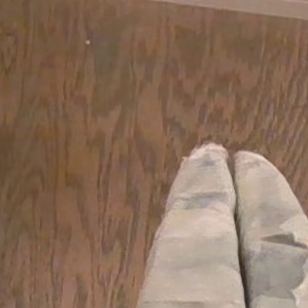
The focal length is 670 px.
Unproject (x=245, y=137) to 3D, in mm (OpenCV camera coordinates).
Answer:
(91, -16, 657)

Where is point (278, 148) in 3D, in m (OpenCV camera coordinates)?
(0.124, -0.005, 0.659)

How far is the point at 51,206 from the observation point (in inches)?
24.88

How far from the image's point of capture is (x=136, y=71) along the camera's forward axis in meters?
0.654

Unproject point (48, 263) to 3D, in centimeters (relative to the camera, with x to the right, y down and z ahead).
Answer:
(-10.0, 10.4, 62.4)

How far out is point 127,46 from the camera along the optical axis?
2.158ft

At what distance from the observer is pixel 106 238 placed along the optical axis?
0.629 m

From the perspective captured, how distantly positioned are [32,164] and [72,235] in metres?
0.078

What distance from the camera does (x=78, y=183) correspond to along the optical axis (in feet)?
2.087

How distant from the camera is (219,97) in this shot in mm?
660

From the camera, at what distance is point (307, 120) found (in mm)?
663

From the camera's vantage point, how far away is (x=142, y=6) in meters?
0.665

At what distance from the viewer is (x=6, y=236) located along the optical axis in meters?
0.626
